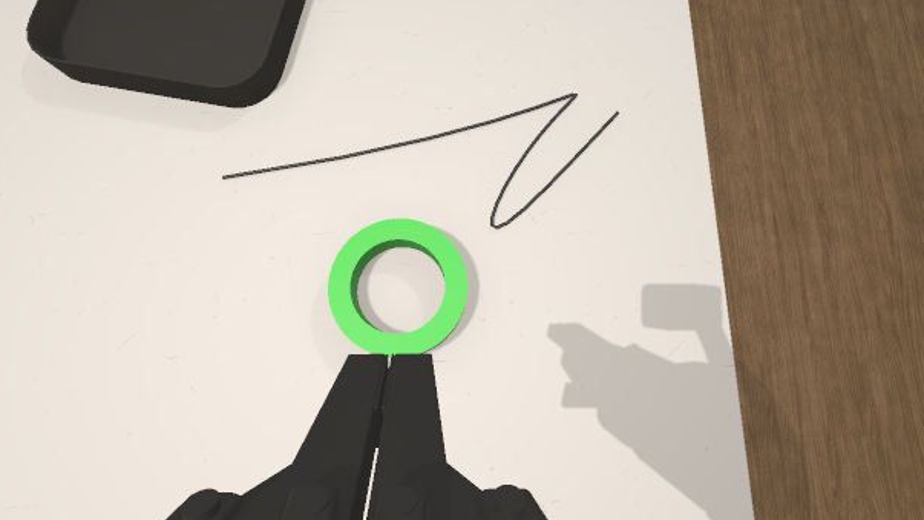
Input: In gripper terms, how much left/right and up/down until the tool tip points at point (518, 169)? Answer in inches.
Output: 3.6 inches right; 1.8 inches up.
Input: Work out how much the end effector should move sideways and vertically to point at point (702, 417). Answer in inches.
Output: 8.8 inches right; 5.4 inches down.
Input: how far forward must the claw go to be level with point (702, 417)
Answer in inches.
Output: Roughly 6.4 inches.
Input: Lining up with point (150, 465) — what's the left/right and up/down move for the gripper? Answer in inches.
Output: 8.5 inches left; 7.2 inches down.
Input: Given the gripper's current pointing direction, how far ahead of the fingertips is the roll of tape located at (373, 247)? Answer in inches.
Output: Roughly 8.6 inches.
Input: Left/right offset of the roll of tape with respect to the end effector? Answer in inches.
Output: 1.4 inches left.
